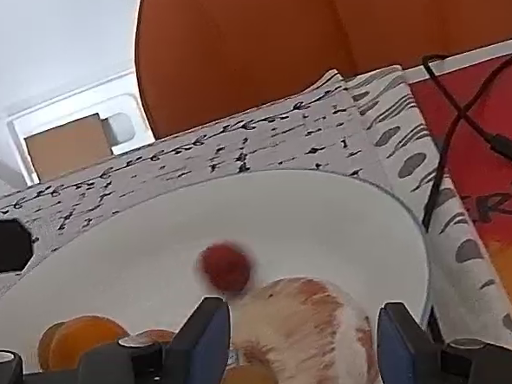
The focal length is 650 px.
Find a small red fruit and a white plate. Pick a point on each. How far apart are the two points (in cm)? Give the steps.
Small red fruit: at (226, 266), depth ≈ 29.4 cm
White plate: at (342, 231), depth ≈ 27.3 cm
Gap in the image plane ≈ 5.5 cm
Depth gap = 29.4 − 27.3 = 2.1 cm
Total distance = √(gap in the image plane² + depth gap²) = √(5.5² + 2.1²) = 5.9 cm
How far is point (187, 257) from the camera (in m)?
0.312
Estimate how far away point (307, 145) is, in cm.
41.5
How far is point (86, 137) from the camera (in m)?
1.747
